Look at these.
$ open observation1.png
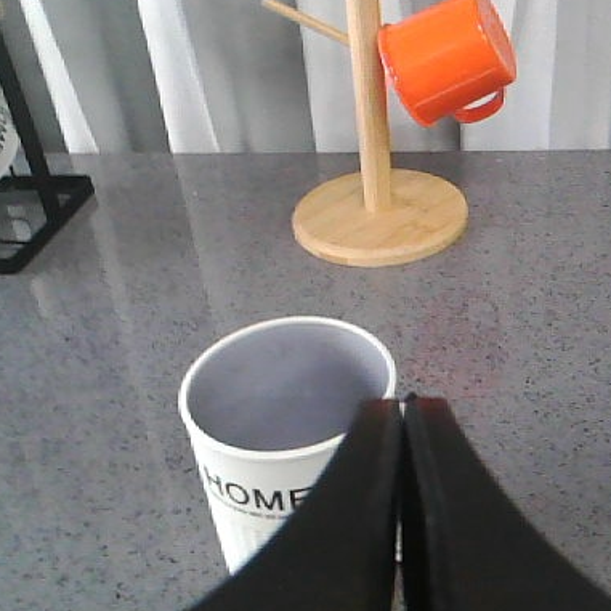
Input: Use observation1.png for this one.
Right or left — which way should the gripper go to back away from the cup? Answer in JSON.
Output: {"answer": "left"}
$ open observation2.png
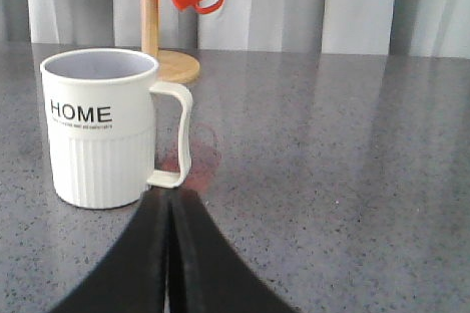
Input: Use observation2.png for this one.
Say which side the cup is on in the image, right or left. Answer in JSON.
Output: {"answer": "left"}
